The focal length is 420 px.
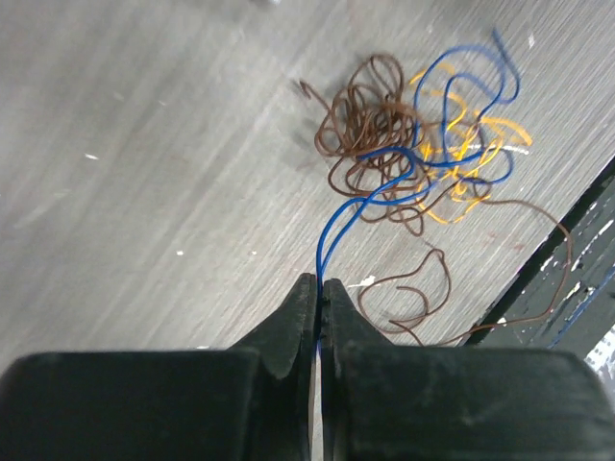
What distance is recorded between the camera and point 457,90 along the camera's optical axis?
262 millimetres

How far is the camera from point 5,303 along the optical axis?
0.820 feet

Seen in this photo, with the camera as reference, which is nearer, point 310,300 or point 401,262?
point 310,300

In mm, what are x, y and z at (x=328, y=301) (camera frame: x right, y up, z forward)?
(6, -19, 112)

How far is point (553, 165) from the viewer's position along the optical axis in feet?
0.959

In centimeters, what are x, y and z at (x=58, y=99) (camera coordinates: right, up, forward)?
(-13.2, 6.9, 22.3)

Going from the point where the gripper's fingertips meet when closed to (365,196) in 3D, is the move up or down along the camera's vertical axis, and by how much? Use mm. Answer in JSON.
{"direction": "up", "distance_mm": 41}

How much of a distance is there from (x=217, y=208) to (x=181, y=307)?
7.0 centimetres

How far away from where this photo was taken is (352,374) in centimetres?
3.5

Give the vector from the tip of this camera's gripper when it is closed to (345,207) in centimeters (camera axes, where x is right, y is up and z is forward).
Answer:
(2.2, 3.3, 12.2)

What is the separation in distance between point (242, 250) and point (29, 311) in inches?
5.19

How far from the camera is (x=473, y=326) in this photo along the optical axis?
0.324 m

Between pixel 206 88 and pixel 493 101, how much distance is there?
18.3cm

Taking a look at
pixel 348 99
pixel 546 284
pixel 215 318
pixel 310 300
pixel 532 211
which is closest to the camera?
pixel 310 300

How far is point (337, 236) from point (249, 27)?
0.445ft

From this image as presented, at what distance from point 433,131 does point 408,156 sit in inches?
0.91

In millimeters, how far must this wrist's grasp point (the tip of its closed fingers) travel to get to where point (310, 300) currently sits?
36

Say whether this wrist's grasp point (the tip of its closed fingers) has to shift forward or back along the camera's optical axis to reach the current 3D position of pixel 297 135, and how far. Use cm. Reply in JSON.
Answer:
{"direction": "forward", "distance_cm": 10.3}

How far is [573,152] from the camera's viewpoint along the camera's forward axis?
0.292 meters

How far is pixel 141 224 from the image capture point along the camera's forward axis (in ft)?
0.824

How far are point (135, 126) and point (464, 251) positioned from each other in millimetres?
233

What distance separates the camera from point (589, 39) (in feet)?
0.881

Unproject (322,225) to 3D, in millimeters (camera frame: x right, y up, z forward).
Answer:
(10, 3, 273)

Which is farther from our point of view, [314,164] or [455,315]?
[455,315]

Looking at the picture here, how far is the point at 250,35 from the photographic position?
9.09 inches

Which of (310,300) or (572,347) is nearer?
(310,300)

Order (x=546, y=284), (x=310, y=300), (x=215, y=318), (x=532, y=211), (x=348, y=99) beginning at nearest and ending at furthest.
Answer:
(x=310, y=300), (x=348, y=99), (x=215, y=318), (x=532, y=211), (x=546, y=284)
